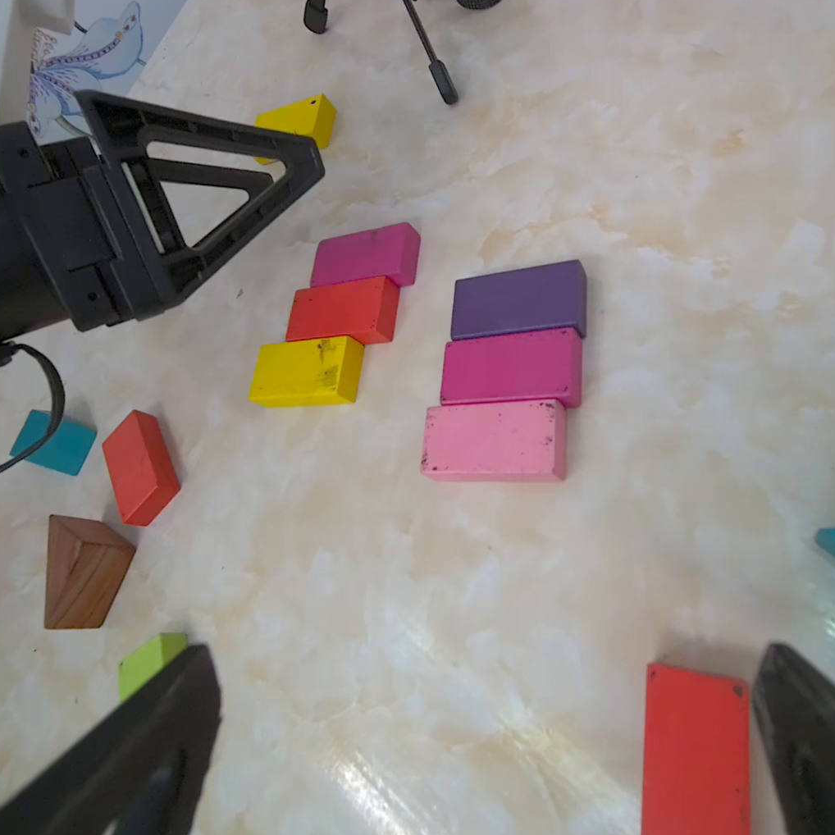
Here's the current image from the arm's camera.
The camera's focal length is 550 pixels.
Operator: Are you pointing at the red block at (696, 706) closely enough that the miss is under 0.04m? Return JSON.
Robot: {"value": false}
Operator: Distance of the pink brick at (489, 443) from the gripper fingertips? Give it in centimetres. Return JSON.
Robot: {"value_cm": 13.3}
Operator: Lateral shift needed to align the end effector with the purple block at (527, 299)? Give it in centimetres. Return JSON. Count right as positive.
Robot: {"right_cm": 1.7}
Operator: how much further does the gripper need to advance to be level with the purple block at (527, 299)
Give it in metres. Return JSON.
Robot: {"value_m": 0.168}
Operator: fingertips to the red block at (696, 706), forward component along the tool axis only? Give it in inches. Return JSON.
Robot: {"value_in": 1.8}
